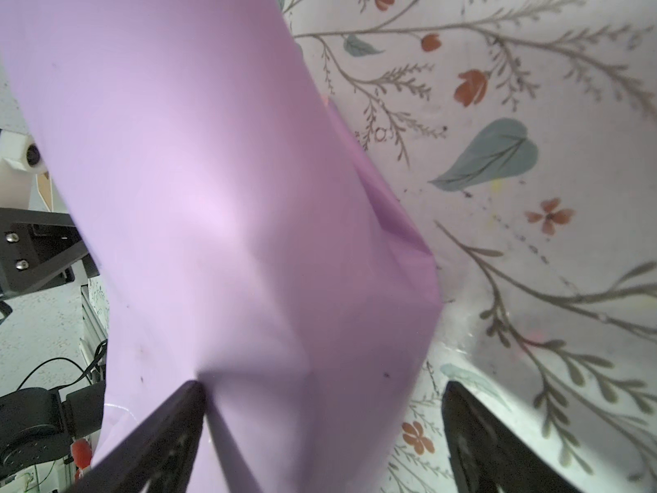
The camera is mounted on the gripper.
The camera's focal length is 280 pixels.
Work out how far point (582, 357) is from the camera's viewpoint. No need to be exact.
Around 9 centimetres.
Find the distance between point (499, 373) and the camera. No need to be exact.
I'd estimate 10 centimetres.
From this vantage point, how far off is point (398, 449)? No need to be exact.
That's 13 centimetres.
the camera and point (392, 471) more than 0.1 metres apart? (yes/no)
yes
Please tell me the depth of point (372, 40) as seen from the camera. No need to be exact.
That's 12 centimetres.
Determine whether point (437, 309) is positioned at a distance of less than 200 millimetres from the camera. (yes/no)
yes
